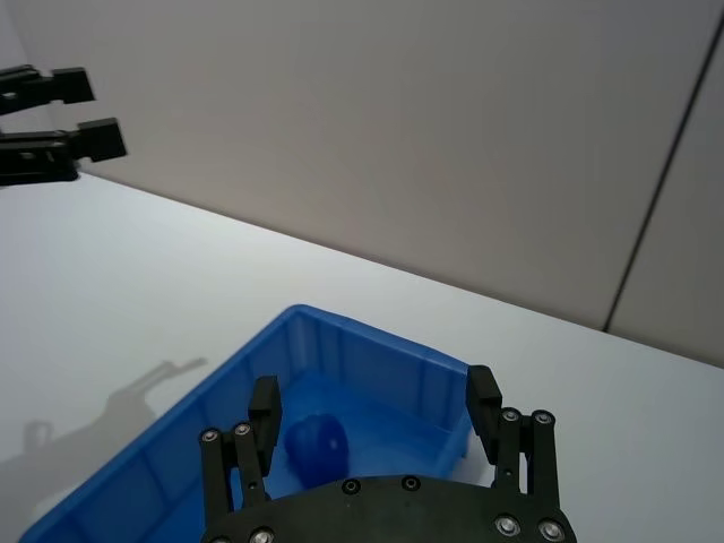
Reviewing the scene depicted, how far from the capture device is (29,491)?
0.341 meters

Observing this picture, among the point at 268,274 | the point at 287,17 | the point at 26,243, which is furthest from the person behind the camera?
the point at 26,243

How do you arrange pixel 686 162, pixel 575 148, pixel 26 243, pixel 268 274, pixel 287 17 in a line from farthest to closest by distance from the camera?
1. pixel 26 243
2. pixel 268 274
3. pixel 287 17
4. pixel 575 148
5. pixel 686 162

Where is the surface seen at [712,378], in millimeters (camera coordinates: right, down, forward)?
(316, 95, 395)

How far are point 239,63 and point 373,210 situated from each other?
240 mm

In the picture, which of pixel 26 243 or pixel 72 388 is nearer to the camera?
pixel 72 388

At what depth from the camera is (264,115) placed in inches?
21.66

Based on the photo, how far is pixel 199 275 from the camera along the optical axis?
54.3 cm

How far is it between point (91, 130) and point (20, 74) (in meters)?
0.075

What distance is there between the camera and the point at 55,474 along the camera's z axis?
1.147 ft

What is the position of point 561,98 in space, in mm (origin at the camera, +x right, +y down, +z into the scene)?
(172, -148, 377)

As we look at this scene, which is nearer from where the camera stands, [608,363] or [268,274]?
[608,363]

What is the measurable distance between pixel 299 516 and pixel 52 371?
435 mm

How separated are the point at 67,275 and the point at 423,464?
483 millimetres

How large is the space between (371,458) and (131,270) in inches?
15.33

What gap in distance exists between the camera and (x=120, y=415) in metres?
0.389

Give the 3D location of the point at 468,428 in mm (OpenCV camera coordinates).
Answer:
(70, 99, 282)

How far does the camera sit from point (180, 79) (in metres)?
0.591

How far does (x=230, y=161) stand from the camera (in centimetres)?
61.8

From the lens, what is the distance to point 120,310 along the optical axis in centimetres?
49.7

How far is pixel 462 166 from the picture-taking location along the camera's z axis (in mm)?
453

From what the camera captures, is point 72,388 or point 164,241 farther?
point 164,241

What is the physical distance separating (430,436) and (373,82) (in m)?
0.346
